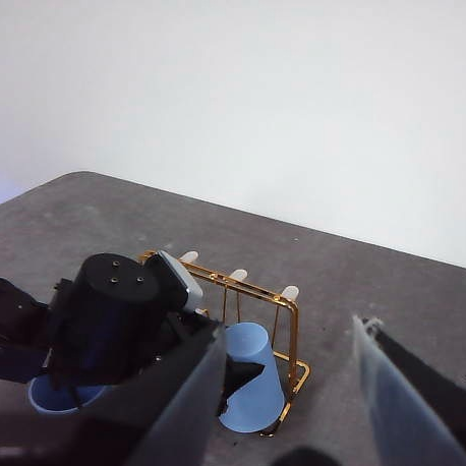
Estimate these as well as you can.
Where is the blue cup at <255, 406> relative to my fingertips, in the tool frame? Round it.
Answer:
Go 0.05 m left, 0.29 m down and 0.31 m forward.
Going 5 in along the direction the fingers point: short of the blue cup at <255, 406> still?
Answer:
yes
